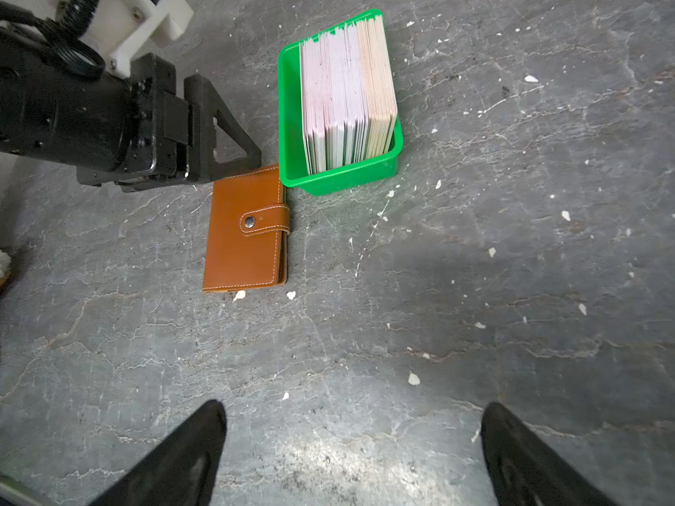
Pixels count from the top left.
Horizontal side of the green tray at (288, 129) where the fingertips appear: right
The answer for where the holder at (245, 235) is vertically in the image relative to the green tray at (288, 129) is down.
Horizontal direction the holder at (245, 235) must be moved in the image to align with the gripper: right.
